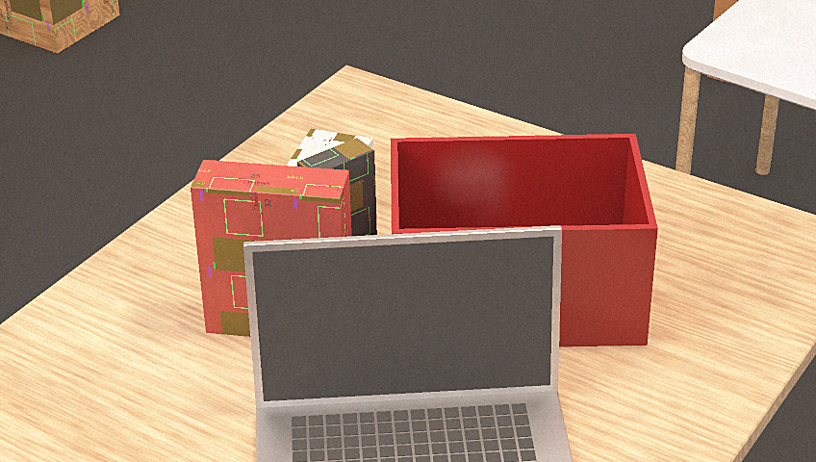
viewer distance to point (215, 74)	3.8 metres
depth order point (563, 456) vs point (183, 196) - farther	Point (183, 196)
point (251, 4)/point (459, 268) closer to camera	Point (459, 268)
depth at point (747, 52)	2.9 metres
